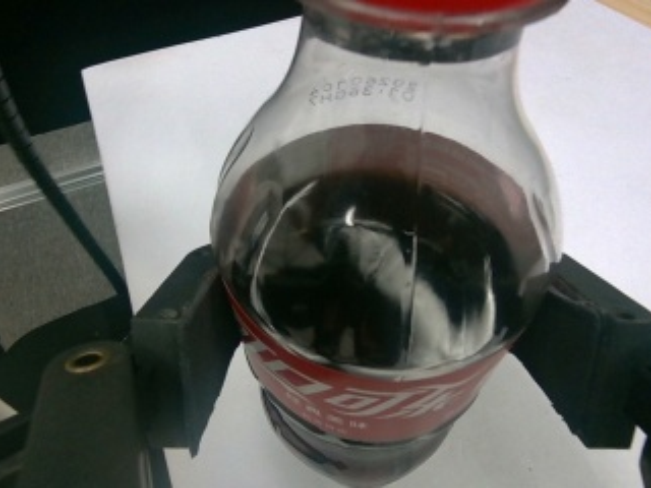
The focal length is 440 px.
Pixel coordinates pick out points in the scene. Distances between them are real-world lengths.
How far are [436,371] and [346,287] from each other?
0.80 inches

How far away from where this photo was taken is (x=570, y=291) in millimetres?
82

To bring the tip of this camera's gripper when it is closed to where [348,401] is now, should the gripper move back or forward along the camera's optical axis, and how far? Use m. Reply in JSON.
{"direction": "back", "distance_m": 0.034}

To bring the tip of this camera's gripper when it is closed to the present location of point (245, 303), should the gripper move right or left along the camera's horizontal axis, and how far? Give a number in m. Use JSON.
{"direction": "left", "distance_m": 0.024}

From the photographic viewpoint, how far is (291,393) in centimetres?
8.4

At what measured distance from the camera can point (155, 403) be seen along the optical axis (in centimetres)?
7.3

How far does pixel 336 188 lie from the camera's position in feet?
0.23

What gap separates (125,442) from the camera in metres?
0.05

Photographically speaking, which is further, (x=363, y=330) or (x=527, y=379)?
(x=527, y=379)

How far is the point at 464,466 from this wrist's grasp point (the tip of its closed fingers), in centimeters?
12.2

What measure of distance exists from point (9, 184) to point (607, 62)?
146.9 centimetres

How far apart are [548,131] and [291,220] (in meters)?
0.30

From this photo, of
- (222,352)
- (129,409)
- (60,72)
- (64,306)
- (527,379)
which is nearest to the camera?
(129,409)

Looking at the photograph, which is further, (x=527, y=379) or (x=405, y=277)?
(x=527, y=379)

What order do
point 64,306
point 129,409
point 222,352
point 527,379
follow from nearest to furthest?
1. point 129,409
2. point 222,352
3. point 527,379
4. point 64,306

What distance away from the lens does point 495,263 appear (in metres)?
0.07

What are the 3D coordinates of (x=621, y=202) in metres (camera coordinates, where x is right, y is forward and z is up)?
(0.184, 0.270, 0.026)

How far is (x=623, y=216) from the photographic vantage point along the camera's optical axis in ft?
0.86

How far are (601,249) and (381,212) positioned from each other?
0.23 meters

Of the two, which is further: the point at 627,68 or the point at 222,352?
the point at 627,68

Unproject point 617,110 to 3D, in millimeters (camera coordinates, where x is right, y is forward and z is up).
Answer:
(219, 327, 100)

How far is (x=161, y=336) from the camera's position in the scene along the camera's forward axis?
7.1cm

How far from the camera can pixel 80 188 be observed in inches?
48.53

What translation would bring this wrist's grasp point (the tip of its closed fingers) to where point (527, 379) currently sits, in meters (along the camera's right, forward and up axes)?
(0.085, 0.093, -0.057)

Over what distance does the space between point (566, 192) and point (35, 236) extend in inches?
49.55

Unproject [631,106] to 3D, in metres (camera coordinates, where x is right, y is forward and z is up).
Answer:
(0.232, 0.329, 0.104)

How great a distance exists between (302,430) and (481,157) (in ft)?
0.22
